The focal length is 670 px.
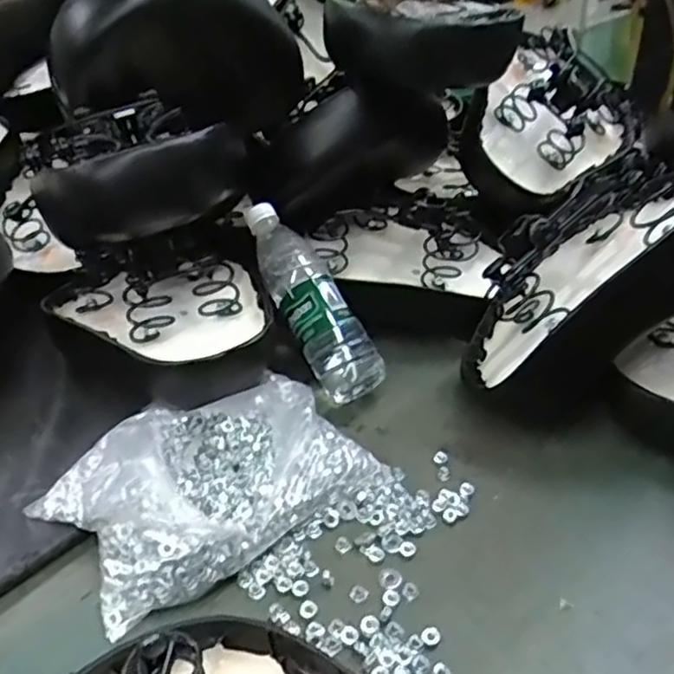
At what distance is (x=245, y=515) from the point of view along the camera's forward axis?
51.7cm

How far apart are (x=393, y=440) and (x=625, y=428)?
207mm

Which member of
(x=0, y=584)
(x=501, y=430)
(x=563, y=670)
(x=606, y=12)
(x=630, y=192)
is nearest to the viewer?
(x=563, y=670)

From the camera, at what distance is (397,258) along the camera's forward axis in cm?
79.9

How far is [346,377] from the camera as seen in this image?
0.655 metres

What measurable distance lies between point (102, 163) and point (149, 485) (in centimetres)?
26.0

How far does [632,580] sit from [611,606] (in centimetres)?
3.0

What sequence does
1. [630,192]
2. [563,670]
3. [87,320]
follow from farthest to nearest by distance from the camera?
[87,320], [630,192], [563,670]

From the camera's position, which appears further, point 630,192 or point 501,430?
point 501,430

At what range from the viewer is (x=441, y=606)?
1.566 feet

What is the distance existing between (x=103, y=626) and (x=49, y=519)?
10.9cm

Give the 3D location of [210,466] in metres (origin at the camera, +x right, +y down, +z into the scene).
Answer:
(-0.110, 0.113, 0.583)

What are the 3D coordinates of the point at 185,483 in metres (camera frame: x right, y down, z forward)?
(-0.126, 0.122, 0.555)

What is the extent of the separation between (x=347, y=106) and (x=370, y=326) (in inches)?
10.26

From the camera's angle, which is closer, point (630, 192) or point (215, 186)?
point (630, 192)

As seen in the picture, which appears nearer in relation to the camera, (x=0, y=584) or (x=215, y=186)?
(x=0, y=584)

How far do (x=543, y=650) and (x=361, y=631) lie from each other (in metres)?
0.123

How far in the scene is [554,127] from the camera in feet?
2.568

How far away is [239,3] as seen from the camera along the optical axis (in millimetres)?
687

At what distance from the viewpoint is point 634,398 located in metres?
0.574

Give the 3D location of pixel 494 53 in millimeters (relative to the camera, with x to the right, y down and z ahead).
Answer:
(176, -318, 747)

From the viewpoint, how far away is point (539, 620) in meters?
0.469

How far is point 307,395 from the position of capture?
0.618 meters
